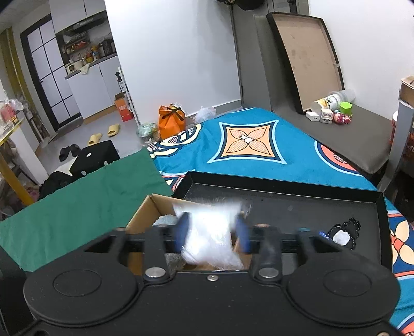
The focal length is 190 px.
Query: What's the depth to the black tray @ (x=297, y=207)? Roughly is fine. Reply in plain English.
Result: Looking through the camera, the black tray @ (x=297, y=207) is about 34 cm away.
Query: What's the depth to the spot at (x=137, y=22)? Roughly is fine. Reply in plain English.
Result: Looking through the camera, the spot at (x=137, y=22) is about 99 cm away.
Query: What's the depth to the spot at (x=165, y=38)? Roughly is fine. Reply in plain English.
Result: Looking through the camera, the spot at (x=165, y=38) is about 115 cm away.
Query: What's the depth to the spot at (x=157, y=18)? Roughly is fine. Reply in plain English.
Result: Looking through the camera, the spot at (x=157, y=18) is about 103 cm away.
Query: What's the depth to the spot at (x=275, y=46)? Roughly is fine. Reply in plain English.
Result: Looking through the camera, the spot at (x=275, y=46) is about 59 cm away.
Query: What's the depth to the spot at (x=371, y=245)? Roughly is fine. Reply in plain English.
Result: Looking through the camera, the spot at (x=371, y=245) is about 23 cm away.
